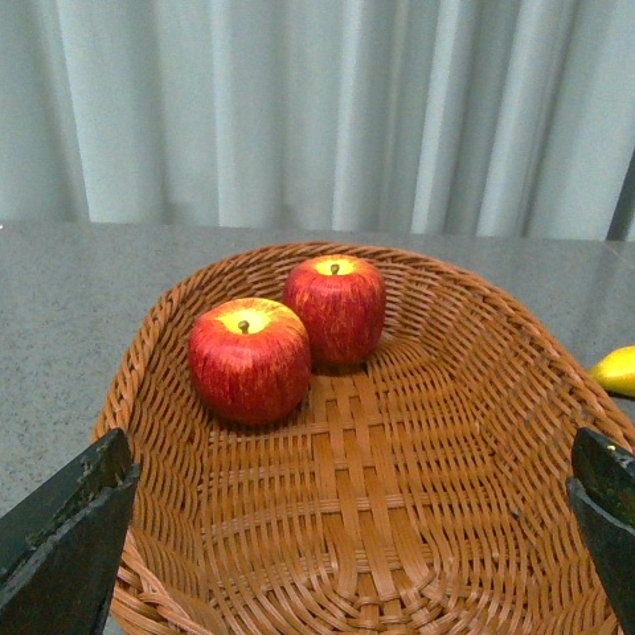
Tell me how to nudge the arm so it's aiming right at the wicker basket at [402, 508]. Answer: right 4.5 centimetres; down 13.9 centimetres
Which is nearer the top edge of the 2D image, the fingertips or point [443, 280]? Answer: point [443, 280]
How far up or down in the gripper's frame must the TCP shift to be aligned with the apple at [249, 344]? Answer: down 7.9 centimetres
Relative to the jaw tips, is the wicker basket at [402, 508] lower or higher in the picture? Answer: lower
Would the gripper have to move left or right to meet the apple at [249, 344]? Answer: left
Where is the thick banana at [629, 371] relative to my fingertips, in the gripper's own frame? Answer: right 21.7 centimetres; down 13.4 centimetres; forward 21.3 centimetres
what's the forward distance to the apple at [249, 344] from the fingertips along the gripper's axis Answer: 16.0 centimetres
